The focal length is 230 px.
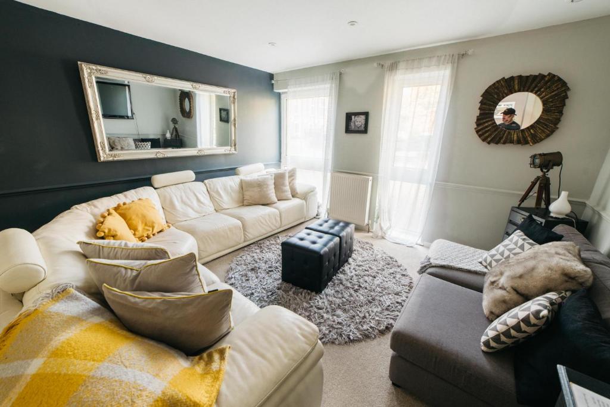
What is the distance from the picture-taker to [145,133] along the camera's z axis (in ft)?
9.34

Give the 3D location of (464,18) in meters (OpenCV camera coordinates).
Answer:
(1.47, -1.70, 2.14)

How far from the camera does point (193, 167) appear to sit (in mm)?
3432

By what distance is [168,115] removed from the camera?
302 cm

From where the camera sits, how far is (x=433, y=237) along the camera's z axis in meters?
3.17

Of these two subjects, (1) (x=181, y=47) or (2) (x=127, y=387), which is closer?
(2) (x=127, y=387)

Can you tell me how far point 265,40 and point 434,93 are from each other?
83.5 inches

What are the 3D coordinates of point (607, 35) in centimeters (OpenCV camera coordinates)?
(263, -146, 202)

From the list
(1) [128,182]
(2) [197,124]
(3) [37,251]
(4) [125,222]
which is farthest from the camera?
(2) [197,124]

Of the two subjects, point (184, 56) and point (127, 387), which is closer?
point (127, 387)

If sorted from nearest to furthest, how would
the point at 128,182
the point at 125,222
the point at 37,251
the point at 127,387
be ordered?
the point at 127,387, the point at 37,251, the point at 125,222, the point at 128,182

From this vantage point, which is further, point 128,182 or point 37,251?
point 128,182

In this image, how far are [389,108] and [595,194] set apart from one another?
7.23ft

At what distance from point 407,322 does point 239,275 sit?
5.53 feet

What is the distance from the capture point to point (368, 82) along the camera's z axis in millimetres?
3293

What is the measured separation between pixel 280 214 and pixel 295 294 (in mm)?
1414

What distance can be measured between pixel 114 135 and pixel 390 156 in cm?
338

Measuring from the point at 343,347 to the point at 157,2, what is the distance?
316 centimetres

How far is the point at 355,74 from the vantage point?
3.38 metres

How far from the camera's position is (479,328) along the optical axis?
1282 millimetres

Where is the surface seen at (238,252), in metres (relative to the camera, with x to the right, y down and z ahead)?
(-0.83, 0.61, 2.91)

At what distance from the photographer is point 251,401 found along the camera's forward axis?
783mm

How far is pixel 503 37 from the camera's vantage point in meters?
2.41
